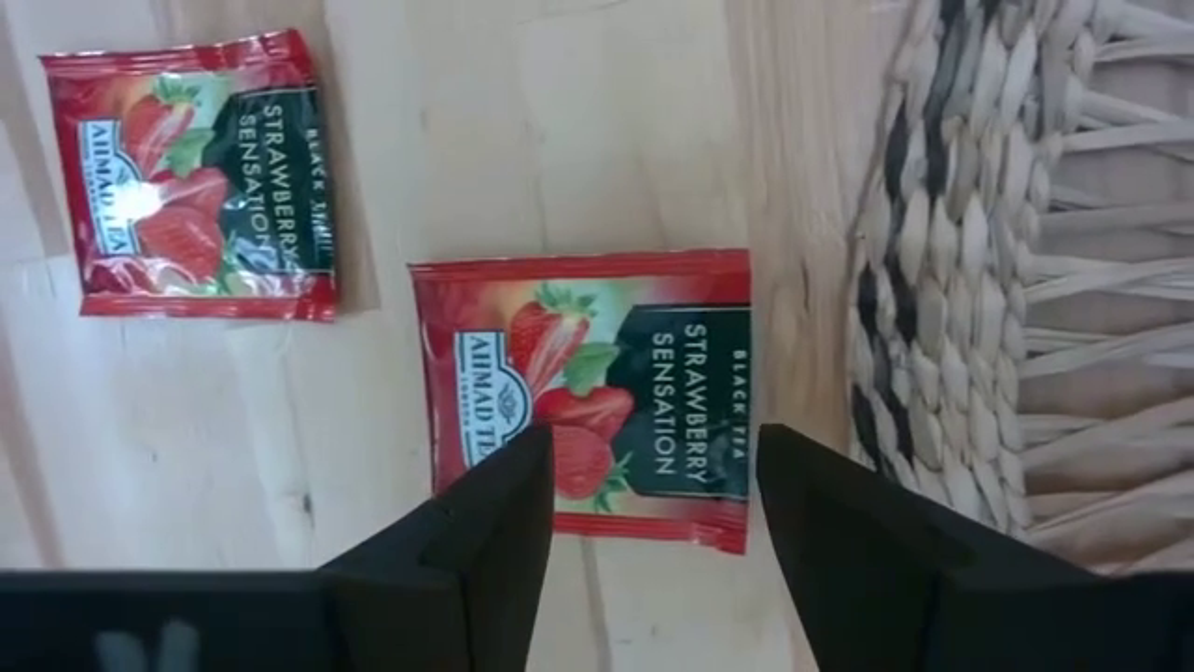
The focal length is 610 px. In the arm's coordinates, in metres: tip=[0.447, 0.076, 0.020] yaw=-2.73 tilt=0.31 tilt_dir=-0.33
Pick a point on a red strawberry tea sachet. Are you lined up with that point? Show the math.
Red strawberry tea sachet: pixel (590, 346)
Where the gripper would land: (671, 410)
Error right in the image: about -0.018 m
Error up in the image: about 0.013 m
Image right, in the arm's axes = (cos(yaw), sin(yaw)) = (cos(-2.73), sin(-2.73)) = (-0.916, -0.400)
Image up, in the arm's axes = (-sin(yaw), cos(yaw)) = (0.400, -0.916)
Move = error right * image right + error up * image up = -0.018 * (-0.916, -0.400) + 0.013 * (0.400, -0.916) = (0.022, -0.005) m
New position = tip + move = (0.447, 0.076) + (0.022, -0.005) = (0.469, 0.071) m
Distance to move = sqrt(0.022^2 + (-0.005)^2) = 0.023 m
Lined up (within 0.02 m)? 0.023 >= 0.02, so no
